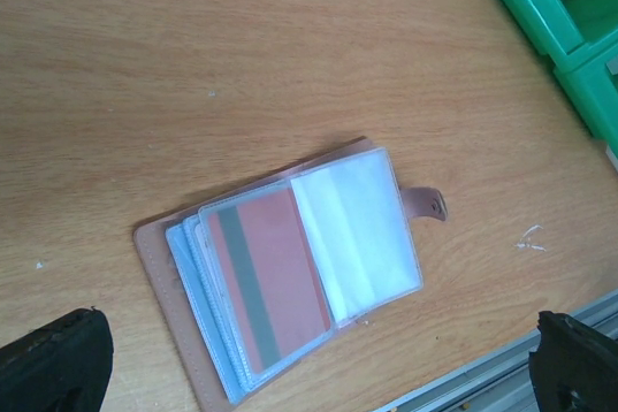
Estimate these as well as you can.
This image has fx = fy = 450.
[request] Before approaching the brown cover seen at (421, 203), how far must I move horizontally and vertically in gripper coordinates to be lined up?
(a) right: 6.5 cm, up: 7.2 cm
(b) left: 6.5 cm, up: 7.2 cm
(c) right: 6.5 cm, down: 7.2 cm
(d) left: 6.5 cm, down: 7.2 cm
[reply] (c)
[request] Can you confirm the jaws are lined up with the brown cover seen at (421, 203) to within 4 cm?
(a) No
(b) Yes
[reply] (a)
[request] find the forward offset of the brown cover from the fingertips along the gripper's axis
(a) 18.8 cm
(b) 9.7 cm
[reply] (a)
